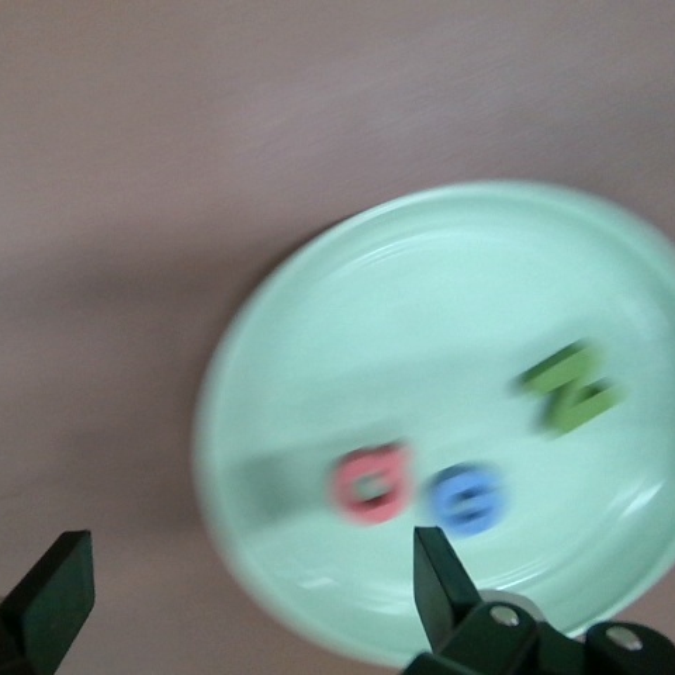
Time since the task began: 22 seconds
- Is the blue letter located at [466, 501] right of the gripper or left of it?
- Right, judging by the image.
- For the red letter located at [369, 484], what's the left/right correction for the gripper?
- Should be 4.5 cm to the right.
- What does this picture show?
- A slightly blurry view from above shows a pale green plate holding a red, a blue and a green letter, with dark gripper fingers at the bottom edge.
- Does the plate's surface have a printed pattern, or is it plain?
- The plate is plain, with no printed pattern on it.
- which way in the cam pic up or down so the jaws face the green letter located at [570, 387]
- It's up.
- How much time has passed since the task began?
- 22 seconds have passed since the task began.
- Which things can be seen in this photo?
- Plate, three letters, gripper fingers, brownish surface
